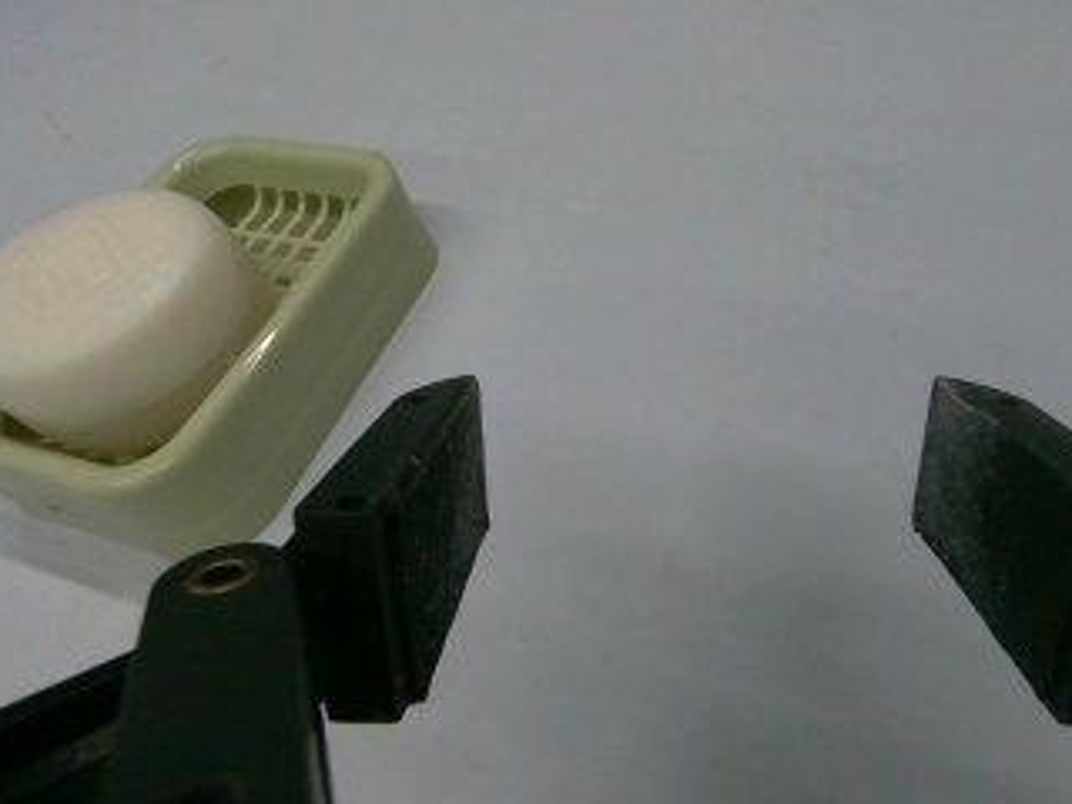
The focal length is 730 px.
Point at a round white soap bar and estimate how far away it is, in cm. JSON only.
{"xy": [102, 316], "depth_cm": 16.0}
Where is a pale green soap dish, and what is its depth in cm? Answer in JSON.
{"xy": [333, 303], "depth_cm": 19.1}
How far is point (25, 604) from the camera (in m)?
0.18
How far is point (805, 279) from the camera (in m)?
0.21
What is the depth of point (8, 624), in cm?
17.6
